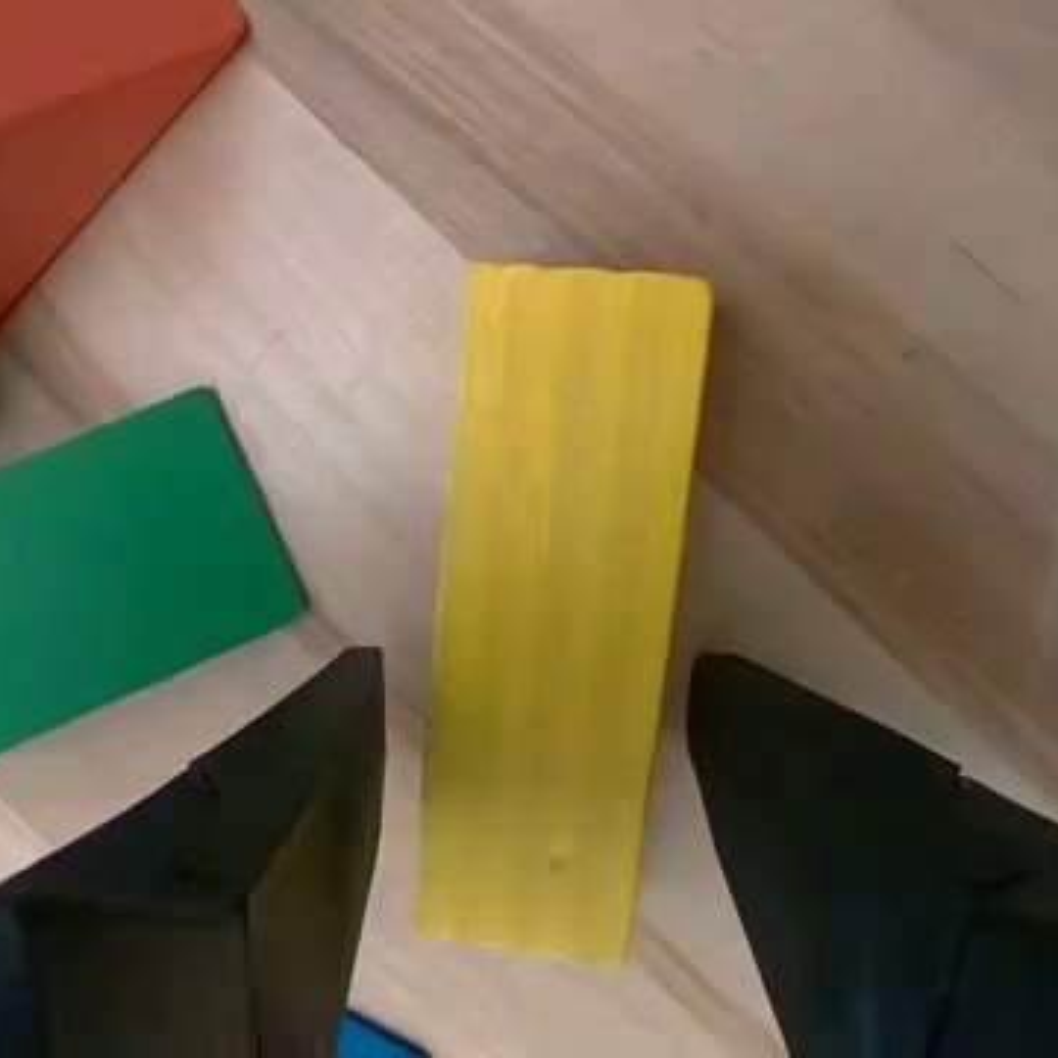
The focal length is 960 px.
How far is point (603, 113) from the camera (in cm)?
9.6
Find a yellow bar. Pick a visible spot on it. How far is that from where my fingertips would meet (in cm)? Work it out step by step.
Where the fingertips would meet: at (551, 704), depth ≈ 11.0 cm
Yellow bar: at (589, 339), depth ≈ 8.5 cm
Forward = object depth − fingertip depth = 8.5 − 11.0 = -2.5 cm
Right of the fingertips ≈ 0.1 cm
Down from the fingertips ≈ -3.7 cm
Straight-line distance = √(forward² + right² + down²) = √((-2.5)² + 0.1² + (-3.7)²) = 4.5 cm
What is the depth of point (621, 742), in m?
0.090
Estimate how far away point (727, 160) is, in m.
0.094
